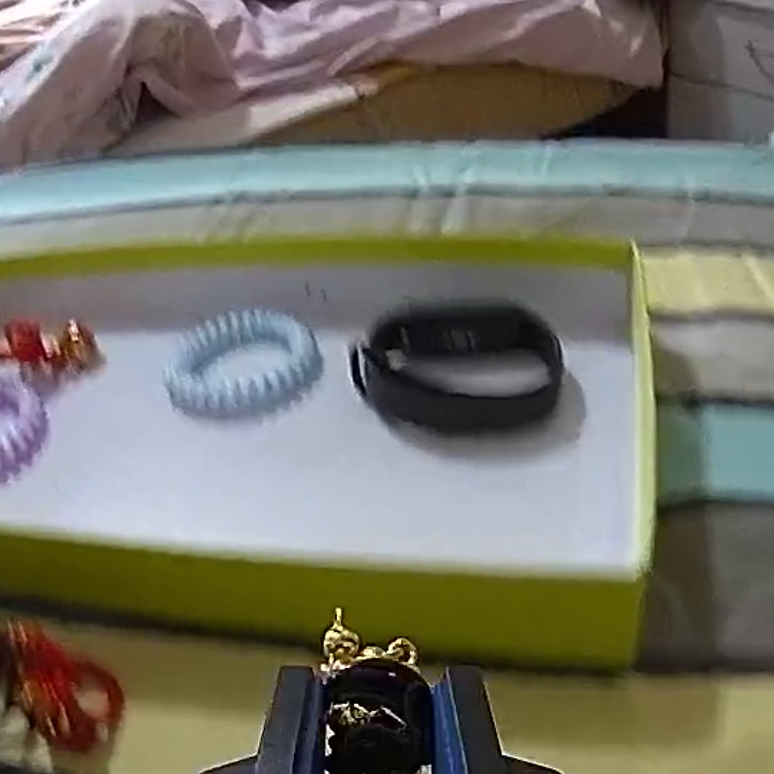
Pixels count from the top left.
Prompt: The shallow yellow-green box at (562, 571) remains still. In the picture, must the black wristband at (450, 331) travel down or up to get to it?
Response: down

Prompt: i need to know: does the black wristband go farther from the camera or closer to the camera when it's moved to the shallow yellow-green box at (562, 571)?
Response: closer

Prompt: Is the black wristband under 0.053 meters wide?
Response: no

